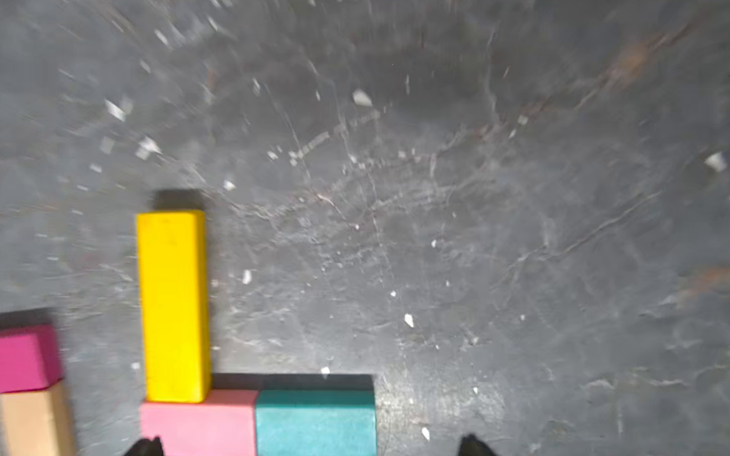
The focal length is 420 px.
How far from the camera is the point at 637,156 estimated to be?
7.81 inches

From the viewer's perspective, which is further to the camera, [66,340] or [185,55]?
[66,340]

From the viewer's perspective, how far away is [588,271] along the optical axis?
206 millimetres

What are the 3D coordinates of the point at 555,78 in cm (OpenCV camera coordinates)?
(8.1, -6.1, 19.2)

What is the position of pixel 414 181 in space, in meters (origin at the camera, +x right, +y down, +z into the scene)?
(0.021, -0.020, 0.198)

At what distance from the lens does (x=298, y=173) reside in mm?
196

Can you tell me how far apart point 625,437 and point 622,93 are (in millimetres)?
150

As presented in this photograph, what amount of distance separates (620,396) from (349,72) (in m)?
0.190

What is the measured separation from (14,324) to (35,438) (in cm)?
5.6

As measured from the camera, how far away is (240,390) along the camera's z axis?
0.694 feet

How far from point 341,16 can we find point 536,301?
0.496ft

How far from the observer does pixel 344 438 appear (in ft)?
0.665

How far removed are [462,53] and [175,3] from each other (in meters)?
0.131

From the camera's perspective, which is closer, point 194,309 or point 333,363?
point 194,309

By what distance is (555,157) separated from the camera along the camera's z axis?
19.8cm

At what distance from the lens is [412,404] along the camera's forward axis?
8.48 inches

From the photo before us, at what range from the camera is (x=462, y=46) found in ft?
0.620

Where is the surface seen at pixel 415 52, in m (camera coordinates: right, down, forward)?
(0.021, -0.073, 0.189)

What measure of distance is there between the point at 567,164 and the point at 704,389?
11.8 cm

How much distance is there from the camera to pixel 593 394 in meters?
0.215
